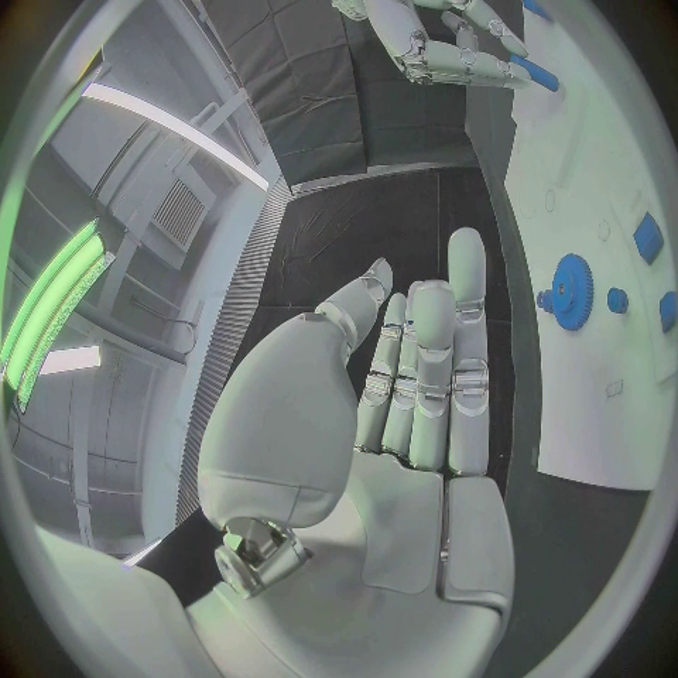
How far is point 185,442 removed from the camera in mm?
1022

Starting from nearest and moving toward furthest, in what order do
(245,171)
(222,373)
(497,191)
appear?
(497,191), (222,373), (245,171)

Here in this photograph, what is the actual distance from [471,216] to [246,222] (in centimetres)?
169.7

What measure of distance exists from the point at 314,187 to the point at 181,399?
1.672m

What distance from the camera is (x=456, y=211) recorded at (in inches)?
33.06

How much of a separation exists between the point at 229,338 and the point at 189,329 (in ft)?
1.931

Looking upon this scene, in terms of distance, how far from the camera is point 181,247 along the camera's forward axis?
135.2 centimetres

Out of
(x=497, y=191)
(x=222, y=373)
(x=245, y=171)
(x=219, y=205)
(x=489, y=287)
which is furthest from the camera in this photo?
(x=219, y=205)

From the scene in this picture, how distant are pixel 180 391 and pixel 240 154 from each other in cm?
234.7

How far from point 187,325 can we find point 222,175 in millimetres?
1480

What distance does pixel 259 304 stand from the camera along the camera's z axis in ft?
3.537

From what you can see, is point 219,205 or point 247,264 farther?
point 219,205

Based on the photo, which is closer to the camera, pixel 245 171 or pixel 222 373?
pixel 222 373

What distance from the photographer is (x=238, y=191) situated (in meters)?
1.689

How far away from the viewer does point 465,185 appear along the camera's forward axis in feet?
2.878

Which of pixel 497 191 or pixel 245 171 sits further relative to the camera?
pixel 245 171

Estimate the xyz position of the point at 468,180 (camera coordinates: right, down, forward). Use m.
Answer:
(0.782, -0.803, 0.885)

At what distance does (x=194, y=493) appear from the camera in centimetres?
85.0

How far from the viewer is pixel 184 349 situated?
1265 millimetres

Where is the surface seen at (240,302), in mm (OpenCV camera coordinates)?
(-685, -199, 1159)

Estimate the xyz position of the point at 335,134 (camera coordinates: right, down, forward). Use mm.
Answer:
(-51, -1065, 967)

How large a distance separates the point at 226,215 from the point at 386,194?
5.255 ft

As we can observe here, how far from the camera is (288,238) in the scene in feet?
3.832
